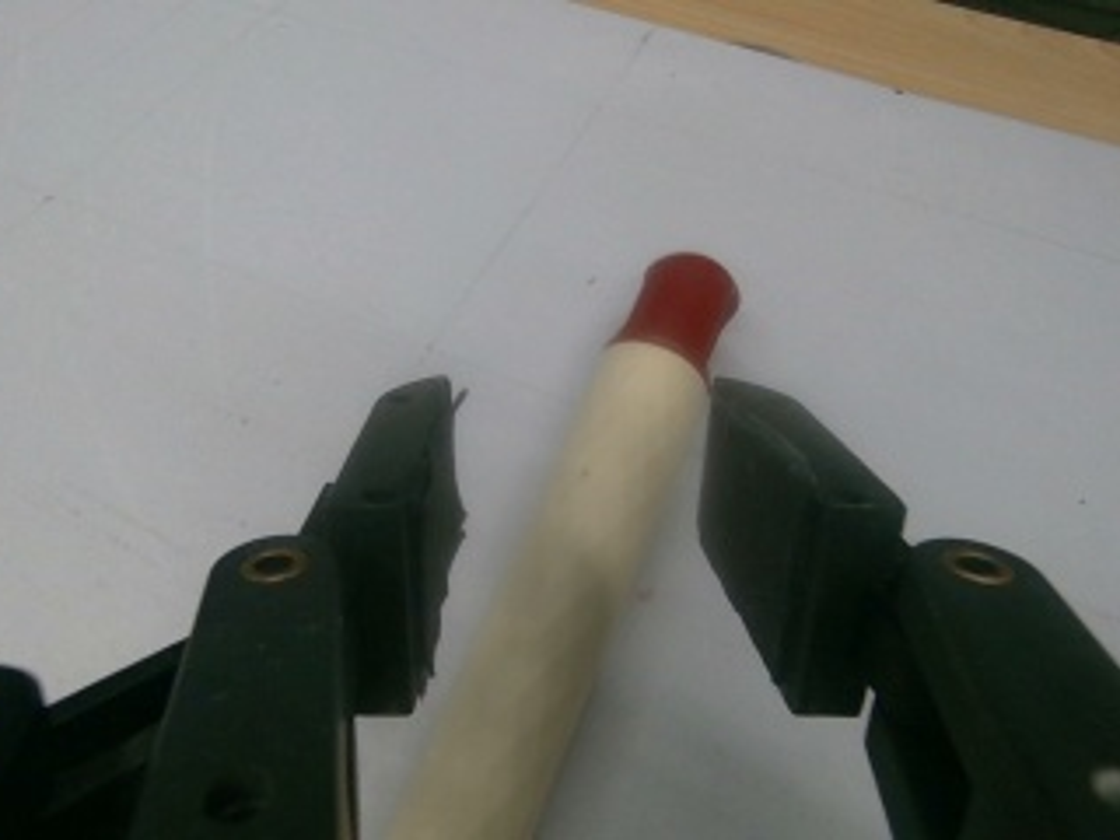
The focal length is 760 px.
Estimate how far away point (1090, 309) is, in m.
0.188
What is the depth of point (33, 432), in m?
0.168
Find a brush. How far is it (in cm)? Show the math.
Pixel: (568, 579)
Edge pixels: (527, 538), (635, 587)
Size in pixels = sqrt((635 - 527)**2 + (587 - 538)**2) = 119 px
Real size ~ 2.1 cm
Depth = focal length * real size / size in pixels = 760 * 2.1 / 119 = 13.4 cm
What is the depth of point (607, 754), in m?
0.133
